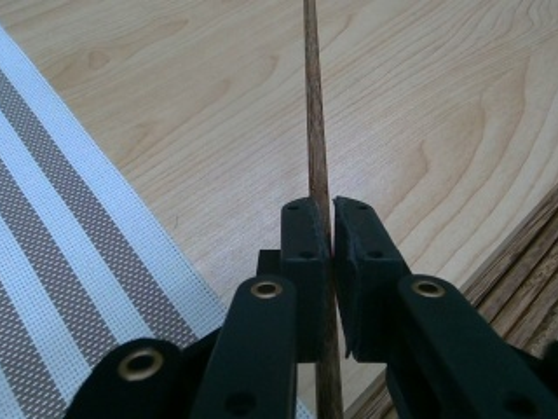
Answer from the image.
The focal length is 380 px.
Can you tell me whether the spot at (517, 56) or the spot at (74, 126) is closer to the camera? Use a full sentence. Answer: When the spot at (517, 56) and the spot at (74, 126) are compared by distance to the camera, the closer is the spot at (74, 126).
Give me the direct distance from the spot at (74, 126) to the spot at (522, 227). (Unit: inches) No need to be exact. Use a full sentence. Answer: The real-world distance between the spot at (74, 126) and the spot at (522, 227) is approximately 8 inches.
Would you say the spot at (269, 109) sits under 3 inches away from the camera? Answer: nope
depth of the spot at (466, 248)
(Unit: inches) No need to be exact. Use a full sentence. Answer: The distance between the lens and the spot at (466, 248) is 6 inches.
